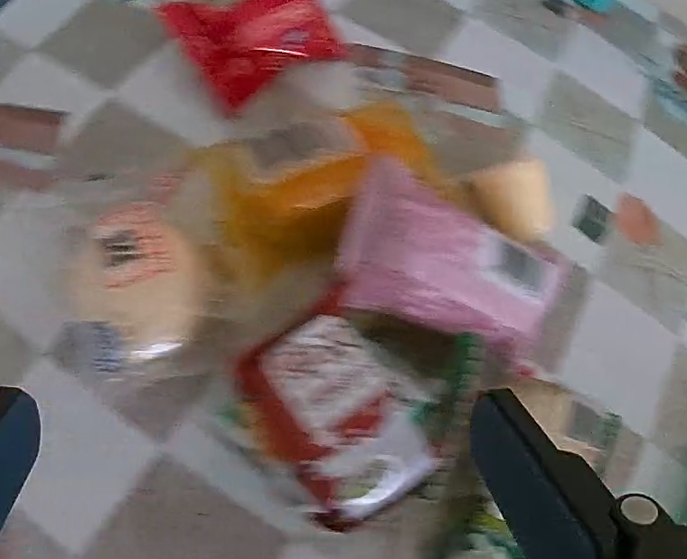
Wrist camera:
Operator: Is the camera closer to pixel 4,116 than to the red packet at 334,422?
[1] Yes
[2] No
Robot: 2
Operator: Work out how far the worktop at 162,523 is from the camera's viewpoint.
[1] 7.9 in
[2] 4.1 in
[3] 2.1 in
[4] 15.1 in
Robot: 1
Operator: Tell me if pixel 106,112 is nearer to the camera than 6 in.
[1] Yes
[2] No
Robot: 2
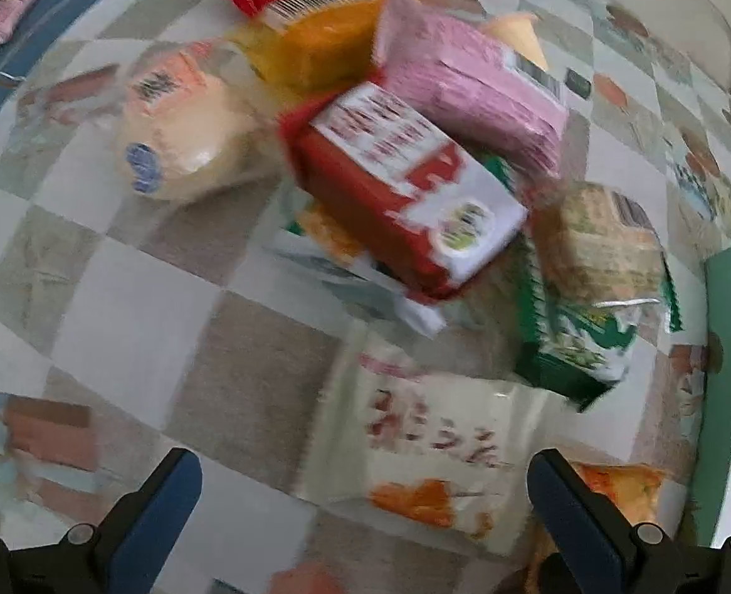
Operator: Is the camera closer to pixel 620,124 than to the white packet at 427,444?
[1] Yes
[2] No
Robot: 2
Operator: Work out how far the wrapped bun at 175,130 is from the camera's viewpoint.
[1] 0.9 in
[2] 2.5 in
[3] 1.5 in
[4] 4.2 in
Robot: 4
Operator: Tell me if the red-and-white packet at 401,192 is nearer to the camera than 2 in.
[1] No
[2] Yes
Robot: 1
